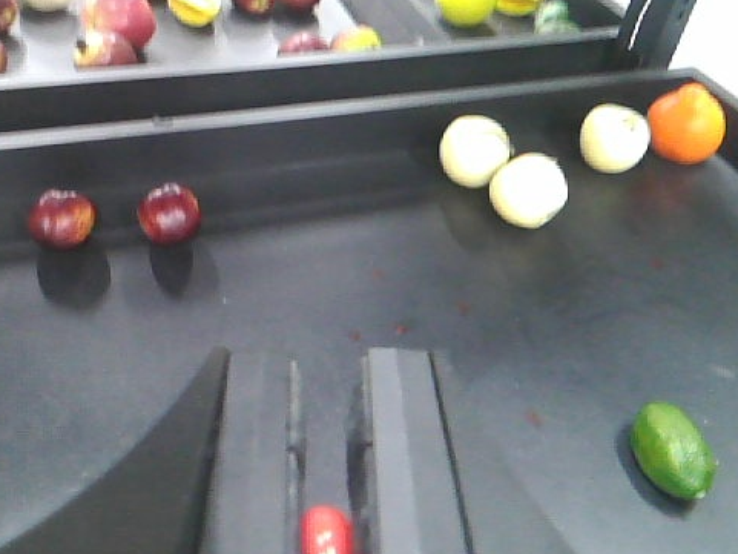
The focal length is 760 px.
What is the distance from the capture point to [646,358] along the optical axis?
0.756m

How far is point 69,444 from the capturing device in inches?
23.97

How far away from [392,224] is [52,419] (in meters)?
0.407

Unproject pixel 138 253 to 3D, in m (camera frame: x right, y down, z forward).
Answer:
(-0.237, -0.023, 0.770)

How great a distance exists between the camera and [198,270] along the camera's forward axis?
76.5cm

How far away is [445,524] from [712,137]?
1.006 metres

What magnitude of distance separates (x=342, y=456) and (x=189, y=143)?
405 millimetres

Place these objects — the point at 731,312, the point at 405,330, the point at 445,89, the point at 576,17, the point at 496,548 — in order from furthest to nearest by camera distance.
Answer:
the point at 576,17, the point at 445,89, the point at 731,312, the point at 405,330, the point at 496,548

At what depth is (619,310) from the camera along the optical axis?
801 millimetres

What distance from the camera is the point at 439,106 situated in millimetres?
937

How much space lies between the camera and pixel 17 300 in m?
0.706

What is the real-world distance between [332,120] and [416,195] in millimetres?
135

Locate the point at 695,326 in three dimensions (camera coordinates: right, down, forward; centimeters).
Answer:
(32.9, 4.8, 79.7)

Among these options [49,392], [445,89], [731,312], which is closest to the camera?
[49,392]

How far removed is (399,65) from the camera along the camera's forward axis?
3.295 feet

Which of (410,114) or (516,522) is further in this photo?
(410,114)

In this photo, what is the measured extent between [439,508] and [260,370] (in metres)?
0.033

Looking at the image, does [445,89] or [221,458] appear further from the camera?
[445,89]

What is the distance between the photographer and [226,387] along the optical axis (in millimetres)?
103

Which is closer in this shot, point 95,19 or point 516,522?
point 516,522

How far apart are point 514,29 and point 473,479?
4.100 feet

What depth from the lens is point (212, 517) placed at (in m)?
0.081

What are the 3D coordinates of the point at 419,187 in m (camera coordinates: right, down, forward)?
(0.061, -0.108, 0.914)
